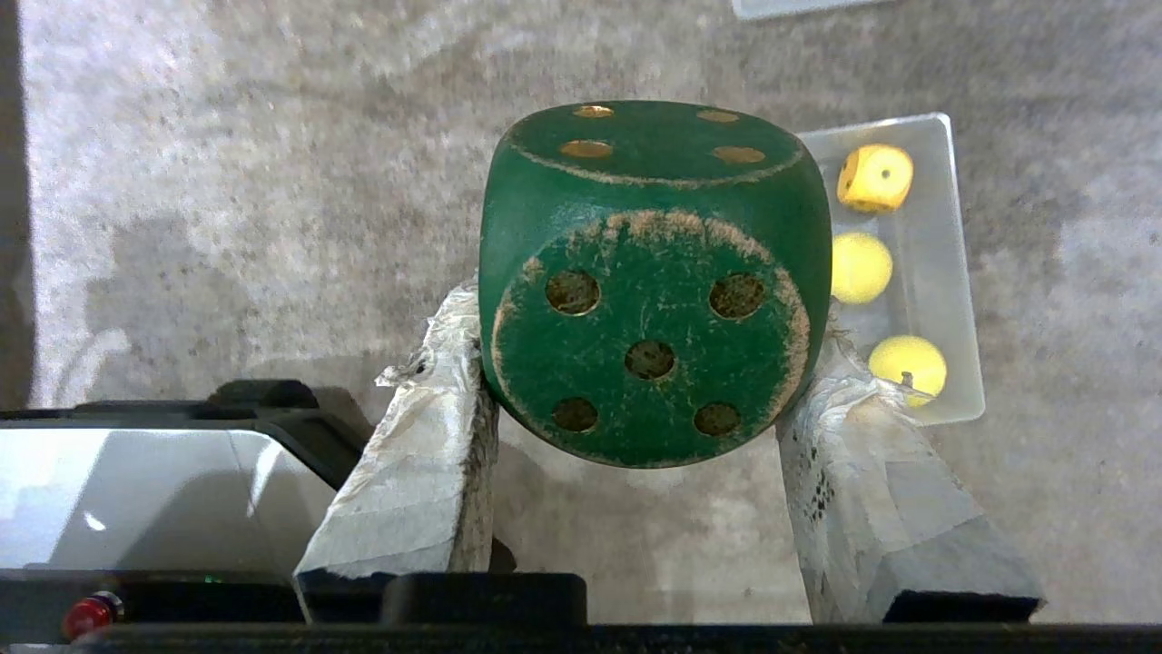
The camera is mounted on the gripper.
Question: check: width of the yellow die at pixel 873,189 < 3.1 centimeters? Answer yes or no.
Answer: No

